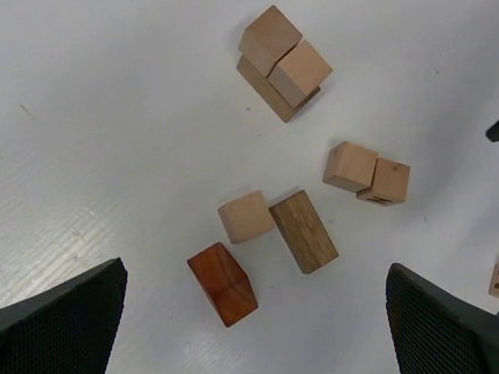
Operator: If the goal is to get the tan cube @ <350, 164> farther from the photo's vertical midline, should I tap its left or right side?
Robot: Left.
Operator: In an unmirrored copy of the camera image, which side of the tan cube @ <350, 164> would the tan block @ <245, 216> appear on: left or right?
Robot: Left.
